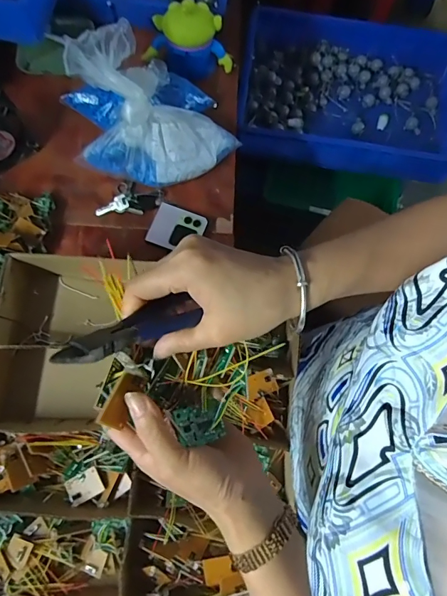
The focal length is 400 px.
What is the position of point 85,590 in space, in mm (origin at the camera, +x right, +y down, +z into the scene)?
(-163, 345, 472)

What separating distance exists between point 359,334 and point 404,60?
1.28 m

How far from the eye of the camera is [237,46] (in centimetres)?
114.3

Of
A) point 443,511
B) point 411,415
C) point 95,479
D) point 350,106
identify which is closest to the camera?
point 443,511

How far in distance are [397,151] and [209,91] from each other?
0.55m

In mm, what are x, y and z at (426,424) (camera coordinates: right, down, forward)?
(101, 63, 200)

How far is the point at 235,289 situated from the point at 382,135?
1.15 metres

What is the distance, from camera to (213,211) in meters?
0.72

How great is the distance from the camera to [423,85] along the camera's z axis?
4.094 feet

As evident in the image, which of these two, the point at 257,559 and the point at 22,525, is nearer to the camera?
the point at 257,559

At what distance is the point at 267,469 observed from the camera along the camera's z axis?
1.629ft

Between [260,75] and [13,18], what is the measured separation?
0.73 meters

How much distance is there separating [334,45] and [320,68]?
10.1 cm

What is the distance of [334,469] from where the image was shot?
0.23m

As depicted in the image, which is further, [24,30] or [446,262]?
[24,30]

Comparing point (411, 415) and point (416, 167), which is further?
point (416, 167)

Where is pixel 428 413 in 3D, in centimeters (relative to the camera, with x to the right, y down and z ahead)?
(10.4, 5.9, 20.3)

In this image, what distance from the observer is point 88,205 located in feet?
2.41

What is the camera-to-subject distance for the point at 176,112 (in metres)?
0.69

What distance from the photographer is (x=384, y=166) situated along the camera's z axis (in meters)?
1.12

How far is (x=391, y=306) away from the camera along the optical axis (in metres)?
0.25

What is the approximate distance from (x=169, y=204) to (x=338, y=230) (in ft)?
1.51

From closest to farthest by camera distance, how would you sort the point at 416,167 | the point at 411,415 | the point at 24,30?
the point at 411,415, the point at 24,30, the point at 416,167
